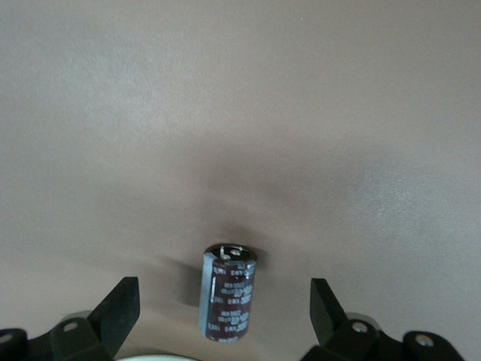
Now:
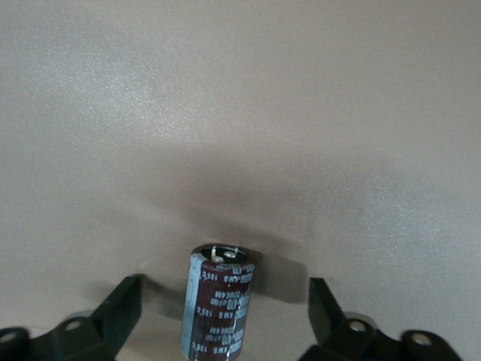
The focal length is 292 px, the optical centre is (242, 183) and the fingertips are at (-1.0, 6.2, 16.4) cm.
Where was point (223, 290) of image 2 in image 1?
[231, 281]
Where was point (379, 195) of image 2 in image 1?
[377, 182]
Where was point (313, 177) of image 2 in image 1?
[310, 166]
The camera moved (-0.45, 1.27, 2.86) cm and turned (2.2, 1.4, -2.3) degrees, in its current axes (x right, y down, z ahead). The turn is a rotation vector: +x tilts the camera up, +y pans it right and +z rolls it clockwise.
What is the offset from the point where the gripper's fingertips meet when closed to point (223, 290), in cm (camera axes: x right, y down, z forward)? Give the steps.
Same point in image 1: (231, 281)
Lens distortion: small
Without the rotation = (231, 281) rotated by (-2.2, -1.4, 2.3) degrees = (219, 293)
Shift in x = 219 - 223 = -4 px, too small to triangulate
Depth: about 12.2 cm
Right of the camera = (x - centre x) * depth / focal length = (223 - 242) * 12.2 / 292 = -0.8 cm
Down from the camera = (y - centre y) * depth / focal length = (290 - 183) * 12.2 / 292 = 4.5 cm
Offset = (right, down, depth) - fingertips = (-0.8, 4.5, 12.2) - (-1.0, 6.2, 16.4) = (0.2, -1.7, -4.2) cm
If I closed now, would that point be between the fingertips? no
